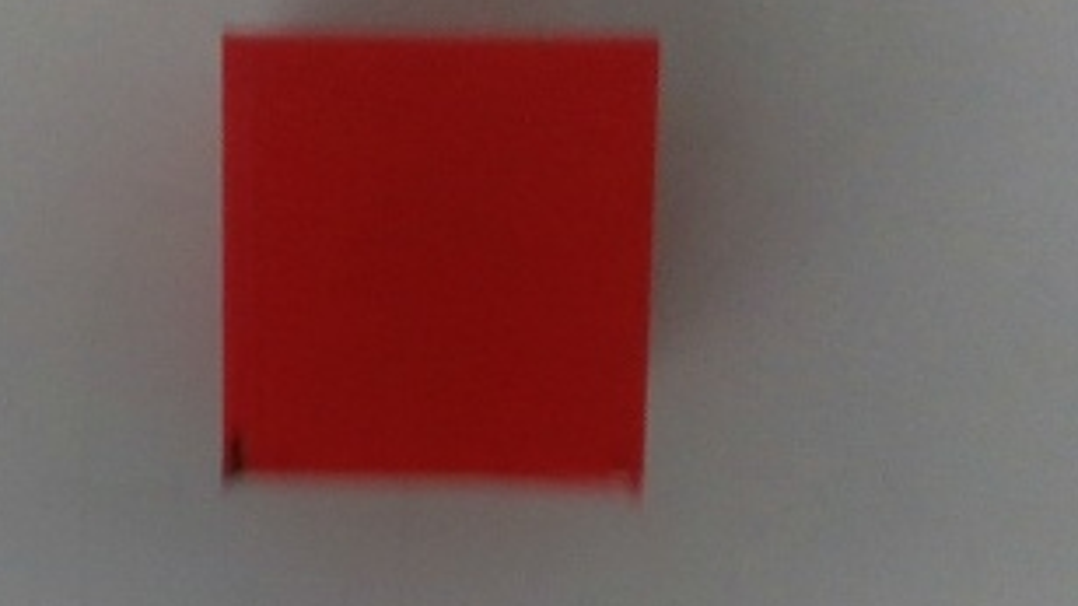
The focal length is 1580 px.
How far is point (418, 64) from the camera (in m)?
0.178
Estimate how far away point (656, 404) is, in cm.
23.6
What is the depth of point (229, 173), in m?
0.180
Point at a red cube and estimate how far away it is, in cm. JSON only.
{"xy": [435, 155], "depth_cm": 17.9}
